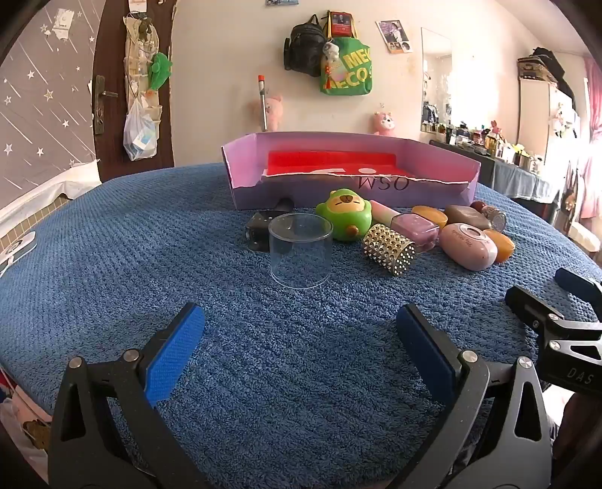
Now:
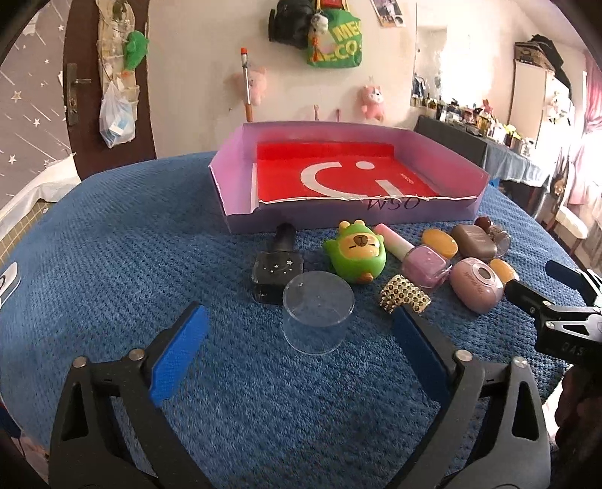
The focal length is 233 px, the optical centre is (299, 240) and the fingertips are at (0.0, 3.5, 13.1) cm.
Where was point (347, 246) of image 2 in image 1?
[333, 203]
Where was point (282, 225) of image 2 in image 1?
[282, 199]
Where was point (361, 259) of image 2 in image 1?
[346, 212]
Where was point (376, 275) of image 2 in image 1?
[362, 230]
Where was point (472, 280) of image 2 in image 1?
[459, 235]
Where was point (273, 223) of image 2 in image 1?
[275, 200]
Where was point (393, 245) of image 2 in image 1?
[381, 214]
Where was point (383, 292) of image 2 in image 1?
[366, 236]
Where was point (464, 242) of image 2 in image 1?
[456, 216]
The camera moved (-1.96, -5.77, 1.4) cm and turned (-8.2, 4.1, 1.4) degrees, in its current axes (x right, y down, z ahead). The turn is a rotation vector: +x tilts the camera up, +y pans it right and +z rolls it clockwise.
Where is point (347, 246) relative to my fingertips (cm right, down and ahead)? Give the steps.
Same point in image 1: (333, 203)
Lens distortion: small
Corrected for the turn = (333, 203) rotated by (8.2, -4.1, -1.4) degrees = (316, 168)
Shift in y = 168 − 246 = -78 px
Pixels from centre = 168 − 240 = -72 px
Depth = (focal length × move down − pixels from centre × move ahead) ÷ shift = (233 × (-5.77) − (-72) × 1.4) ÷ (-78) = (-1344.41 − (-100.8)) ÷ (-78) = -1243.61 ÷ (-78) = 15.9 cm
Right of the camera = (x − centre x) × depth ÷ focal length = (347 − 299) × 15.9 ÷ 233 = 3.3 cm
Down from the camera = (y − centre y) × depth ÷ focal length = (246 − 240) × 15.9 ÷ 233 = 0.4 cm
Offset = (right, down, depth) − fingertips = (3.3, 0.4, 15.9) − (0.0, 3.5, 13.1) = (3.3, -3.1, 2.8) cm
Between the fingers? no
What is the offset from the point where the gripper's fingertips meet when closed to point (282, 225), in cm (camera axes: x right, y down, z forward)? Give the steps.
Same point in image 1: (282, 199)
Lens distortion: small
Corrected for the turn = (282, 199) rotated by (8.2, -4.1, -1.4) degrees = (263, 164)
Shift in y = 164 − 225 = -61 px
Pixels from centre = 164 − 240 = -76 px
Depth = (focal length × move down − pixels from centre × move ahead) ÷ shift = (233 × (-5.77) − (-76) × 1.4) ÷ (-61) = (-1344.41 − (-106.4)) ÷ (-61) = -1238.01 ÷ (-61) = 20.3 cm
Right of the camera = (x − centre x) × depth ÷ focal length = (282 − 299) × 20.3 ÷ 233 = -1.5 cm
Down from the camera = (y − centre y) × depth ÷ focal length = (225 − 240) × 20.3 ÷ 233 = -1.3 cm
Offset = (right, down, depth) − fingertips = (-1.5, -1.3, 20.3) − (0.0, 3.5, 13.1) = (-1.5, -4.8, 7.2) cm
Between the fingers? no
